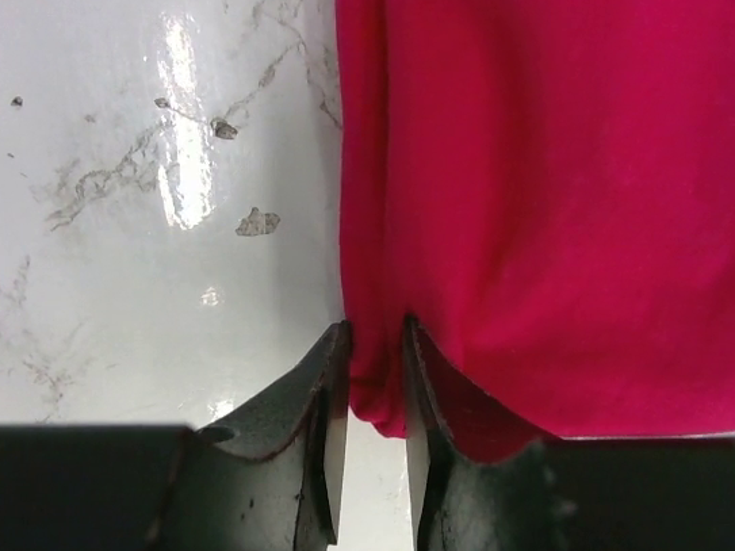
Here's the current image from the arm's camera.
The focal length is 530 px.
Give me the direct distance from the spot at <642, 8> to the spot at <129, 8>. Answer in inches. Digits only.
4.5
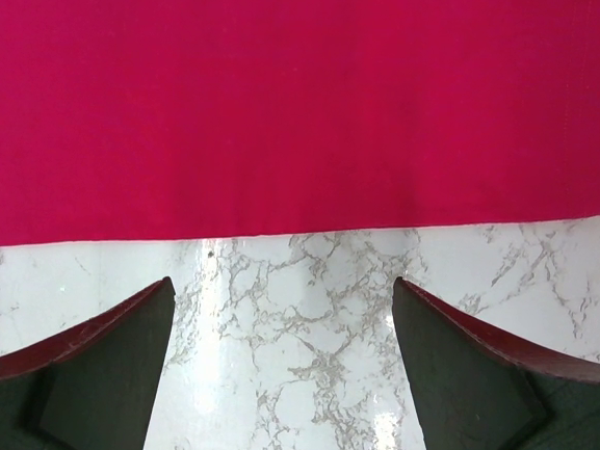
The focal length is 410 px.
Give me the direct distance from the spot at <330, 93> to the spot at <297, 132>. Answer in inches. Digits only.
1.2
